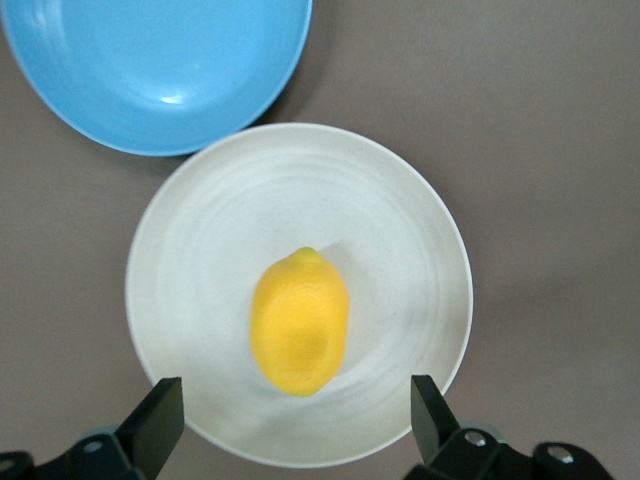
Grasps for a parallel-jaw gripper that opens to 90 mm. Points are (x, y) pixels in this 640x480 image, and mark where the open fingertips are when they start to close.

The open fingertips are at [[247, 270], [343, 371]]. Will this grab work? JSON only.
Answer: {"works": true}

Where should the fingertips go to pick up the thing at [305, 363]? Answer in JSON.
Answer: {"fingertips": [[240, 312], [363, 318]]}

